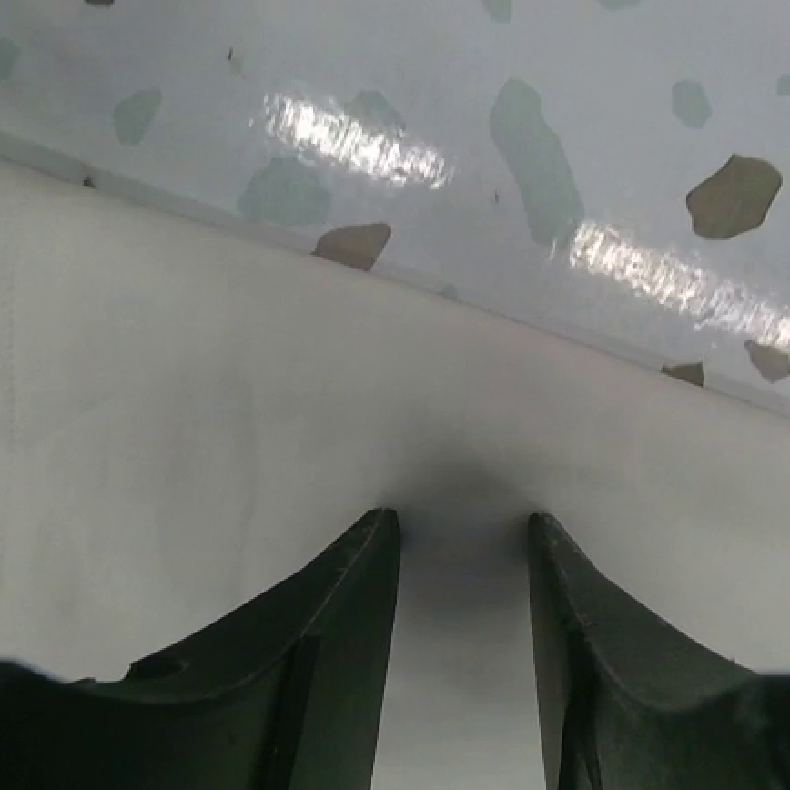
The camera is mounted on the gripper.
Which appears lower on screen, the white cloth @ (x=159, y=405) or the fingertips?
The fingertips.
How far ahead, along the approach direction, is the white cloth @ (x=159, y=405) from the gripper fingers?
1.8 cm.
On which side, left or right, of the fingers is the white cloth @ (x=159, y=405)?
Left.
